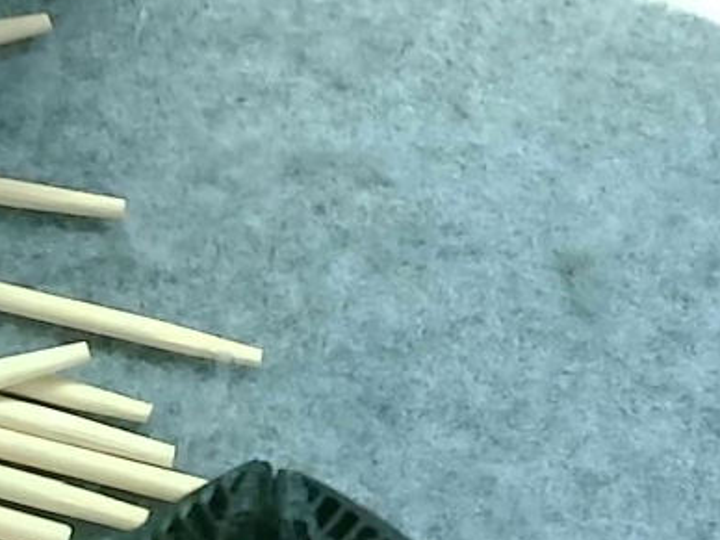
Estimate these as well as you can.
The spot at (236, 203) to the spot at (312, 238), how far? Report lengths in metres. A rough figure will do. approximately 0.02 metres
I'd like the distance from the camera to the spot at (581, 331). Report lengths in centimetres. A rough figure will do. approximately 20 centimetres
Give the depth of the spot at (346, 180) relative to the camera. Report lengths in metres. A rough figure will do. approximately 0.20 metres
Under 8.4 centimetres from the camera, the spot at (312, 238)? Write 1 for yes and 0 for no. 0
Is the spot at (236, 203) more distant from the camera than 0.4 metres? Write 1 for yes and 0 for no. 0
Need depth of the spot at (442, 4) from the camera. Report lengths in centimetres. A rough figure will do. approximately 24 centimetres
